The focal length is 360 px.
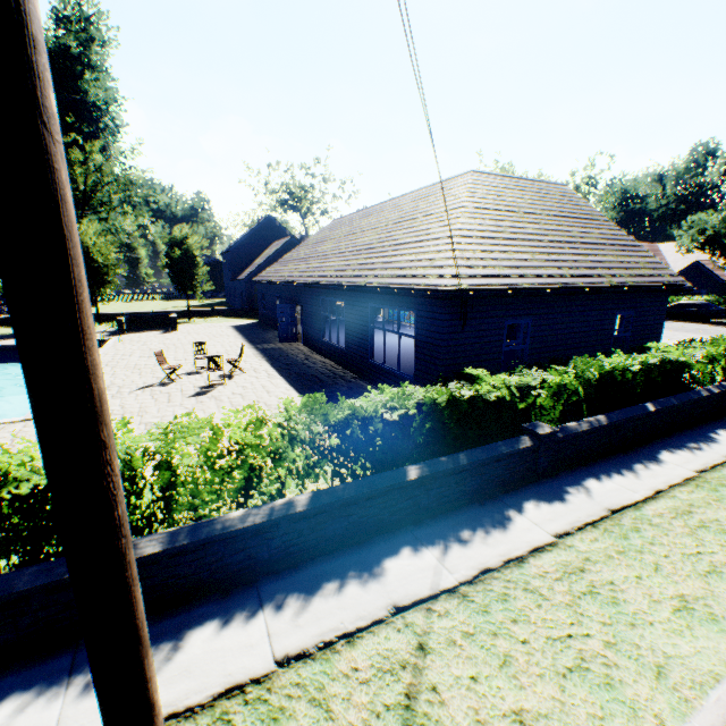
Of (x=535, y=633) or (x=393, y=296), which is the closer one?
(x=535, y=633)

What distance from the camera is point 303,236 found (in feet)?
166

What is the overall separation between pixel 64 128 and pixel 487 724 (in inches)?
2407

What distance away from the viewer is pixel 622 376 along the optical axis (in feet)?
27.4

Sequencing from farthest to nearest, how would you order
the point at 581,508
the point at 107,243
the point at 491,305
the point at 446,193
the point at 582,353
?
the point at 107,243 > the point at 446,193 > the point at 582,353 > the point at 491,305 > the point at 581,508

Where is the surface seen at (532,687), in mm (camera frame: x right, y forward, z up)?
(1550, 3318, -2971)

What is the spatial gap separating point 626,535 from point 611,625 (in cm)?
179

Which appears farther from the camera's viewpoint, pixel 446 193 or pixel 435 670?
pixel 446 193

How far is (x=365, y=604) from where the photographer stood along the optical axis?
418 cm

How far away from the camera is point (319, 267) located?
60.5ft

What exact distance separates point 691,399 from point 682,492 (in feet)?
13.2

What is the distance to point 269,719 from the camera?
3.09 metres

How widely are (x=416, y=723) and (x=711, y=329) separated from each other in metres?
33.7

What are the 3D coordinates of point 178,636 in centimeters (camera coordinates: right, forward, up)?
(-193, 381, -287)

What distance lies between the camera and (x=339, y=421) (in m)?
5.52

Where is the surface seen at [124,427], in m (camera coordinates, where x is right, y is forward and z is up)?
(-3.34, 5.08, -0.90)

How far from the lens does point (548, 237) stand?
12195 mm

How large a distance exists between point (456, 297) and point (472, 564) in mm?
5666

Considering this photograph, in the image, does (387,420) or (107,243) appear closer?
(387,420)

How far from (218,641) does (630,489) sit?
6780 mm

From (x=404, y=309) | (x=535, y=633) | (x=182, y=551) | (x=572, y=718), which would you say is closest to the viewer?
(x=572, y=718)

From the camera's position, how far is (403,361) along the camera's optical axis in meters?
16.4

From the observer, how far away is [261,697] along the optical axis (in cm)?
325
